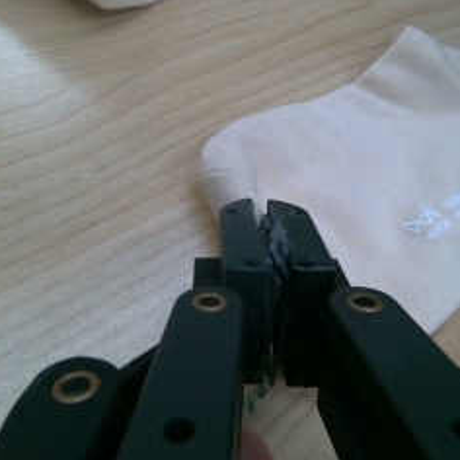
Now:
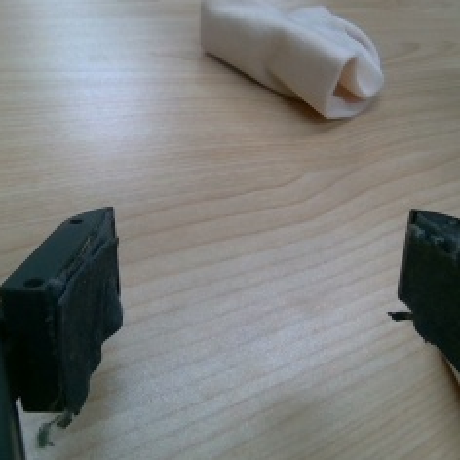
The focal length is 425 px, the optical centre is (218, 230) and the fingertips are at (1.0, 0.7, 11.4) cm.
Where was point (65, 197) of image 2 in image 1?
out of view
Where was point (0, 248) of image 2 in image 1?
out of view
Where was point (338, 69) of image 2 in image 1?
out of view
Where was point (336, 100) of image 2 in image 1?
out of view
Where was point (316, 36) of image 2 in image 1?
out of view
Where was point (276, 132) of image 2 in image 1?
[42, 36]
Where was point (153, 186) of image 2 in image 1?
out of view
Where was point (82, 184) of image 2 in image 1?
out of view
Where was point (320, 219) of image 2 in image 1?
[83, 140]
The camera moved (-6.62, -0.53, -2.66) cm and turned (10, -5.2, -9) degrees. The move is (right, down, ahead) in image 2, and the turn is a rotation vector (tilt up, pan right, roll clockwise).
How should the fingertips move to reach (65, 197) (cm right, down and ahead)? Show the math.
Same point in image 1: out of view, so can't triangulate
Estimated depth ≈ 14.4 cm
Right of the camera = (x - centre x) · depth / focal length = (65 - 218) · 14.4 / 425 = -5.2 cm
Down from the camera = (y - centre y) · depth / focal length = (197 - 230) · 14.4 / 425 = -1.1 cm
Offset = (right, down, depth) - fingertips = (-5.2, -1.1, 14.4) - (1.0, 0.7, 11.4) = (-6.2, -1.8, 3.0) cm
Would the fingertips close on that exact spot? no
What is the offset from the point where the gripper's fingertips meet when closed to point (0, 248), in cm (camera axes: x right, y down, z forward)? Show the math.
Same point in image 1: out of view, so can't triangulate
Estimated depth ≈ 12.7 cm
Right of the camera = (x - centre x) · depth / focal length = (0 - 218) · 12.7 / 425 = -6.5 cm
Down from the camera = (y - centre y) · depth / focal length = (248 - 230) · 12.7 / 425 = 0.5 cm
Offset = (right, down, depth) - fingertips = (-6.5, 0.5, 12.7) - (1.0, 0.7, 11.4) = (-7.5, -0.2, 1.3) cm
Would the fingertips close on that exact spot? no
